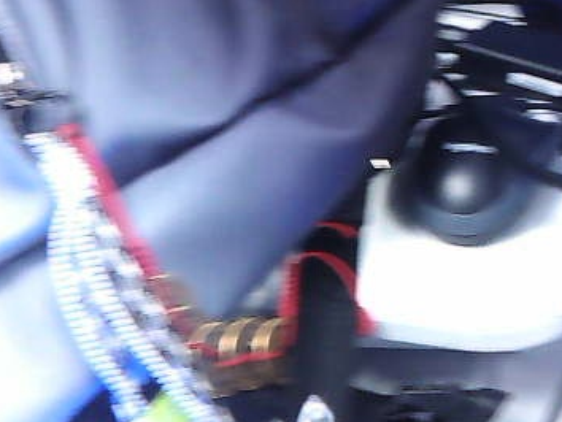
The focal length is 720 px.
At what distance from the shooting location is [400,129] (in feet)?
0.989

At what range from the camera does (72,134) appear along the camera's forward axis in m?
0.260

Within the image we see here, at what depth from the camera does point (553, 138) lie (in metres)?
0.325

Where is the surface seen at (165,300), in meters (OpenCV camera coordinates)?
(-0.038, 0.030, 0.254)

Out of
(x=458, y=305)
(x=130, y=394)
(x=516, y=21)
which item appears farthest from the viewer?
(x=516, y=21)

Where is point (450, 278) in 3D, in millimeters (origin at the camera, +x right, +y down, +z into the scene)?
(69, 28, 292)

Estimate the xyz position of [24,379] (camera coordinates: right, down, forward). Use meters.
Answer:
(-0.082, 0.054, 0.252)

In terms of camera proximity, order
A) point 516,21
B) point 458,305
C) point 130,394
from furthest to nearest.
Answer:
point 516,21
point 458,305
point 130,394

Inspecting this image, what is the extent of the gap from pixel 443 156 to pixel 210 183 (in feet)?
0.354

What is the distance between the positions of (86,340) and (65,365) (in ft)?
0.062

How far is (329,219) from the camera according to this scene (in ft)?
0.998

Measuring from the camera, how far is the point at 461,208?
30.1cm

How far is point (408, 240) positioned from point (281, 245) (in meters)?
0.063

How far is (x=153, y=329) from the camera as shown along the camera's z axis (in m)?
0.247

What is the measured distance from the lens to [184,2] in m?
0.288

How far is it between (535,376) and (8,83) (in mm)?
233

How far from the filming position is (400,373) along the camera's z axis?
1.025ft

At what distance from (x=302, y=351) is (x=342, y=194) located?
6.4 cm

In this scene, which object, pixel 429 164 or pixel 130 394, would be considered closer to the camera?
pixel 130 394

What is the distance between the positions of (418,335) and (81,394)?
0.122 metres

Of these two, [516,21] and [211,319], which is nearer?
[211,319]

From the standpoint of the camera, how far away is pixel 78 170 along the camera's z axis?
255 mm
